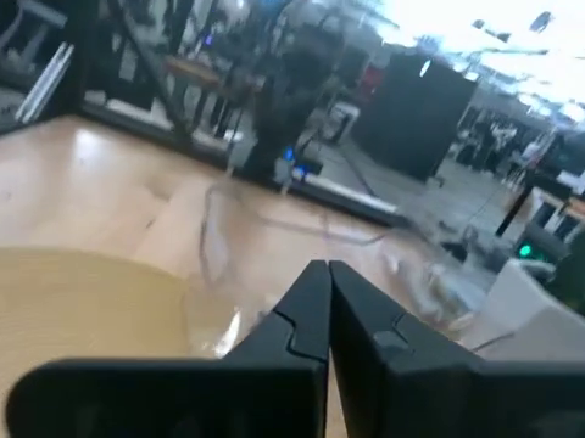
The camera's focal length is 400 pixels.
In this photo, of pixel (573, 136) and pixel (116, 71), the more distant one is pixel (573, 136).
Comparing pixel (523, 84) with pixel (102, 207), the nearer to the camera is pixel (102, 207).
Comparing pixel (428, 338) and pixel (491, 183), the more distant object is pixel (491, 183).
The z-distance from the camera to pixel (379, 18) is 4.9 m.
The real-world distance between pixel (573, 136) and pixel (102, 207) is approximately 4.9 m.
